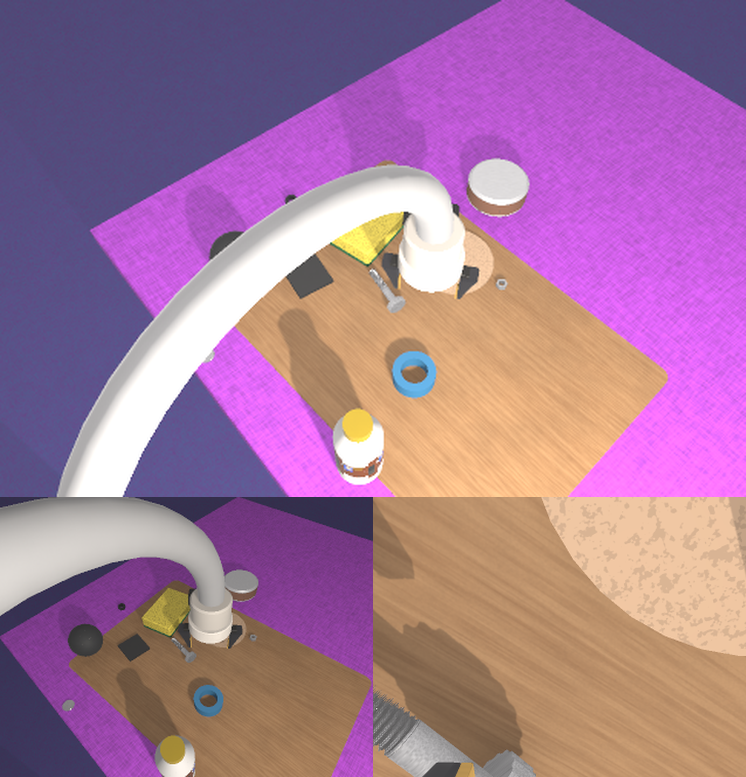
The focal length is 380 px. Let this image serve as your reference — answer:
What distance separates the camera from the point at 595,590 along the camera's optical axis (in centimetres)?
8.6

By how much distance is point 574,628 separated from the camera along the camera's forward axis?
91 mm

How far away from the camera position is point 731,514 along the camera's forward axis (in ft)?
0.24

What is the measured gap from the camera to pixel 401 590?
9.1 cm

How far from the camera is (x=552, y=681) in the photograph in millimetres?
98

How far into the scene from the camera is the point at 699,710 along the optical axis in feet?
0.32

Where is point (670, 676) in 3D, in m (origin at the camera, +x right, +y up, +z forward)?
(0.028, -0.010, 0.094)

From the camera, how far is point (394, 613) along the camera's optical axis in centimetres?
9.4

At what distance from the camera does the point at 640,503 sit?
73 millimetres

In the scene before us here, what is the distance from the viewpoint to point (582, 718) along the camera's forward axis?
0.334 ft
